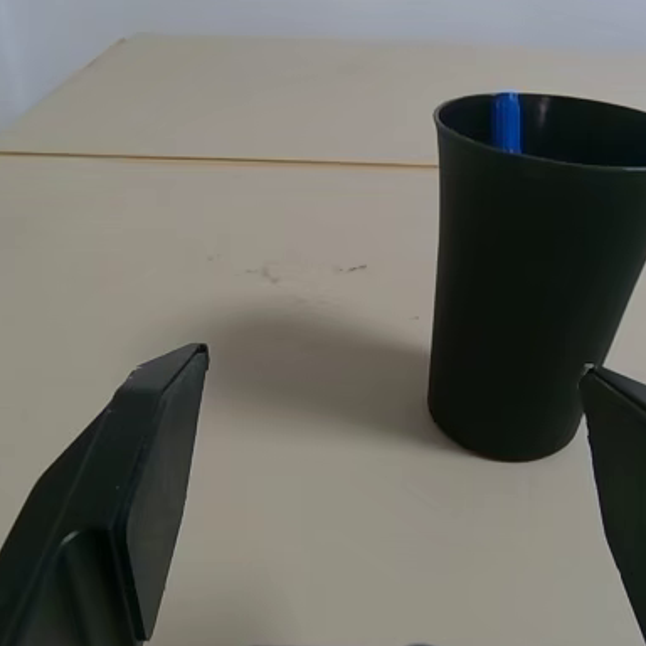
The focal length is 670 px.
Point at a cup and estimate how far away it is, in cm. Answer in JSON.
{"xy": [557, 273], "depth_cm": 20.0}
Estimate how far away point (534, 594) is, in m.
0.21
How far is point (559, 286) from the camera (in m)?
0.20
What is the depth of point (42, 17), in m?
1.16
